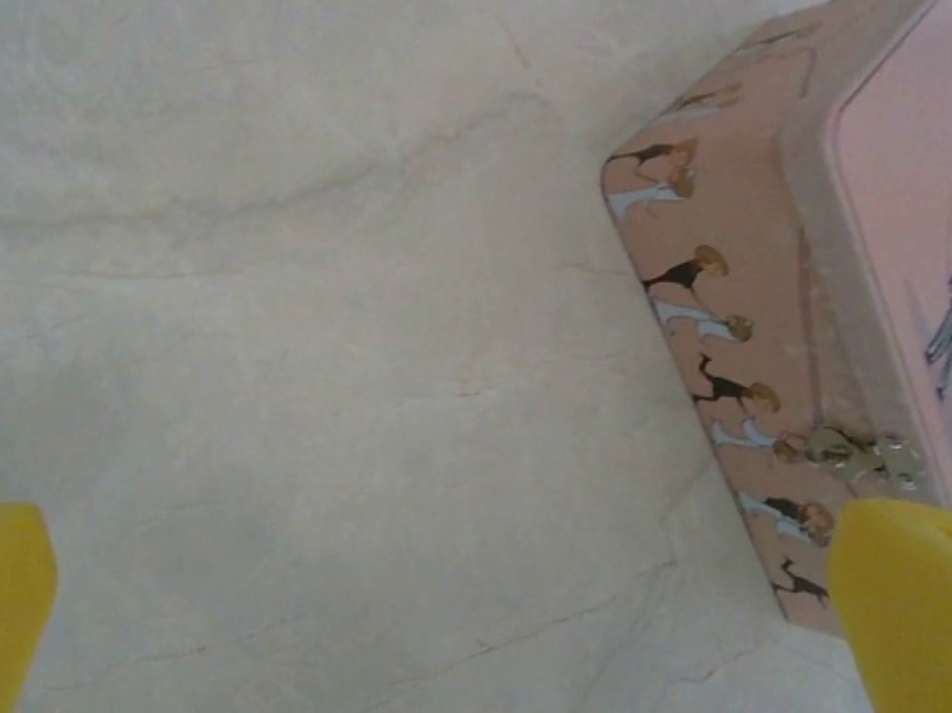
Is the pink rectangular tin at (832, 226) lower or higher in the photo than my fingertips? higher
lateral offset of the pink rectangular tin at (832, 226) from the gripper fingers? 11.7 cm right
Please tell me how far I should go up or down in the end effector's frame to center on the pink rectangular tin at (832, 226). 2.1 cm down
